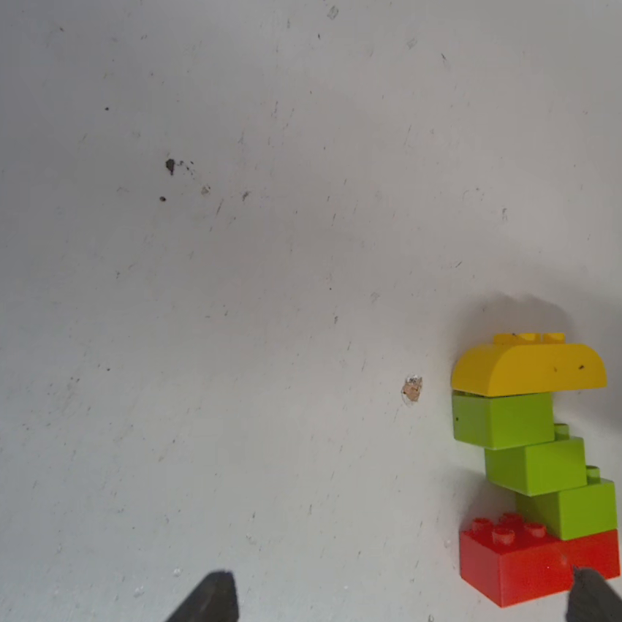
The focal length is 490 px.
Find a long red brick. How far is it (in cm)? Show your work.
Pixel: (536, 563)
Opposite edges: (460, 568), (617, 541)
Apparent size = √((617 − 460)² + (568 − 541)²) = 159 px
Actual size ≈ 7.1 cm
Depth = focal length × actual size ÷ apparent size = 490 × 7.1 ÷ 159 = 21.9 cm
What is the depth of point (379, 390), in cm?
22.0
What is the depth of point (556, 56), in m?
0.29
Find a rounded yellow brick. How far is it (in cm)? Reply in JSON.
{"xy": [529, 370], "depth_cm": 21.3}
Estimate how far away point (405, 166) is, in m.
0.24
